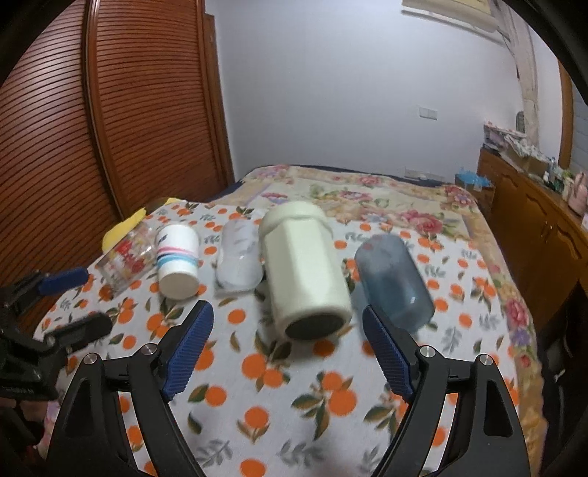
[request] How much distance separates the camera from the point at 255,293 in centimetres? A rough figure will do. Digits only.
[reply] 27
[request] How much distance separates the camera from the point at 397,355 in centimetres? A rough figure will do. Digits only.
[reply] 7
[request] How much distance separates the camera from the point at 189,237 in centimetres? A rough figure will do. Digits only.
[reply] 28
